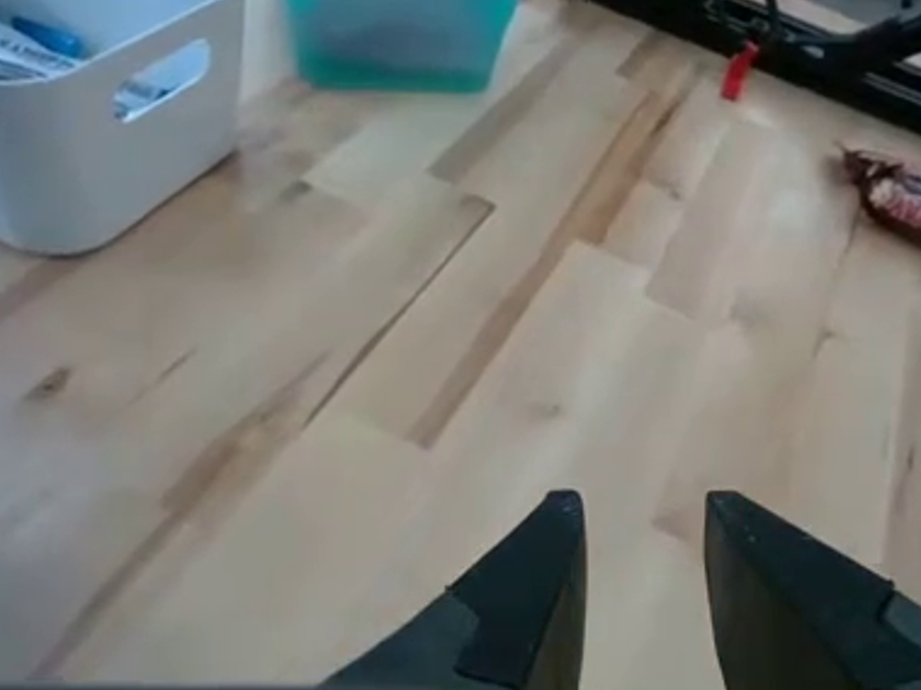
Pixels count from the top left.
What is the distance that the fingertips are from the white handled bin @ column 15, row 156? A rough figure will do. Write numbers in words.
twenty-eight centimetres
